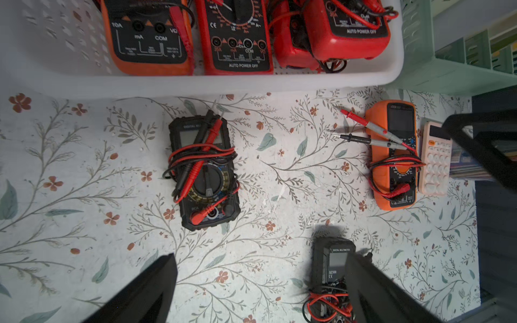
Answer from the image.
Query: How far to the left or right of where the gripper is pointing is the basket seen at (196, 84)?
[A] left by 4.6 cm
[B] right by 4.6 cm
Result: [A] left by 4.6 cm
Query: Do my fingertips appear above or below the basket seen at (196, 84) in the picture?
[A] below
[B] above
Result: [A] below
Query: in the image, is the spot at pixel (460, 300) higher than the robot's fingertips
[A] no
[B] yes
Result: [A] no
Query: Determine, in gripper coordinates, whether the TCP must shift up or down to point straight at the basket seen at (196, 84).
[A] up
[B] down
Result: [A] up
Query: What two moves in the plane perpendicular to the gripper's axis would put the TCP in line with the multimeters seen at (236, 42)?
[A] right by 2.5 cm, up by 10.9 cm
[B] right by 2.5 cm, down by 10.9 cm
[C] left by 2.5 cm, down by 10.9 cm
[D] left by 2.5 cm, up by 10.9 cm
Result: [D] left by 2.5 cm, up by 10.9 cm
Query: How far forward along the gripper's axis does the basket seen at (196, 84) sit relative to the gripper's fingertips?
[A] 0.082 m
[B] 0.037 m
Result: [A] 0.082 m
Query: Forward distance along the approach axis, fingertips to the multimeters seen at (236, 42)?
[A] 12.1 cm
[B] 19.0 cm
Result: [B] 19.0 cm
